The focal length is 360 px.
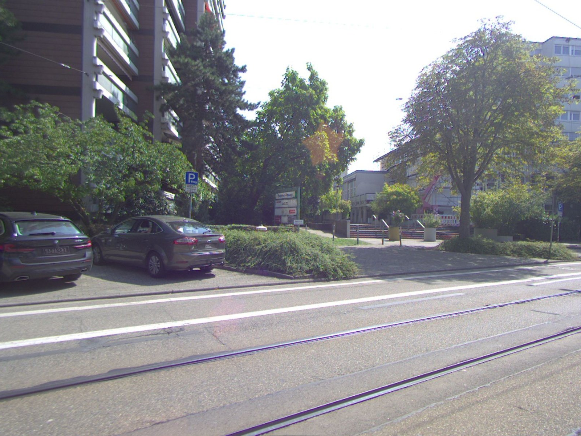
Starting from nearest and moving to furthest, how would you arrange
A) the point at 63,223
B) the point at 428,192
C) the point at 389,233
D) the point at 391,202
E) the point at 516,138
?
the point at 63,223
the point at 516,138
the point at 389,233
the point at 391,202
the point at 428,192

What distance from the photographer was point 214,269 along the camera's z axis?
32.4 ft

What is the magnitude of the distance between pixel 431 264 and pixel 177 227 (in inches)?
336

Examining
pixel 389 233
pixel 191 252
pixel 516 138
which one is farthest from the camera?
pixel 389 233

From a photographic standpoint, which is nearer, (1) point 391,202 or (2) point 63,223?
(2) point 63,223

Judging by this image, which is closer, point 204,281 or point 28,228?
point 28,228

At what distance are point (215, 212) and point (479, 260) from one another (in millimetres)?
14888

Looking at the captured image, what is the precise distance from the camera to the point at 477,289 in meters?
8.04

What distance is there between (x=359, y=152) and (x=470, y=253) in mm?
13457

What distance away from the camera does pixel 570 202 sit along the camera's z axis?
34.9 m

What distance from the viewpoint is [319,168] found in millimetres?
24126

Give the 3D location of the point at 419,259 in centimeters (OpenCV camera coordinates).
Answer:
(501, 154, 1391)

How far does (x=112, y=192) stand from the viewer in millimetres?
13567

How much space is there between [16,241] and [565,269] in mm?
15385

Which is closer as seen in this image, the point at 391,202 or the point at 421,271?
the point at 421,271

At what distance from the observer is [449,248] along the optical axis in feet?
58.1

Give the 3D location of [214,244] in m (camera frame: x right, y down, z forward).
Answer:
(-1.94, 0.65, 9.12)

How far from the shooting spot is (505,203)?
89.9 ft

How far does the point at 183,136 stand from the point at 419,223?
2224 centimetres

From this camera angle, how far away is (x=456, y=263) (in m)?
12.6

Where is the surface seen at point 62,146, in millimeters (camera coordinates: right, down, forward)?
(-7829, -2342, 12308)

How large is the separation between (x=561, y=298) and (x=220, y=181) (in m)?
18.1

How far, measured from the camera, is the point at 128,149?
45.2 ft
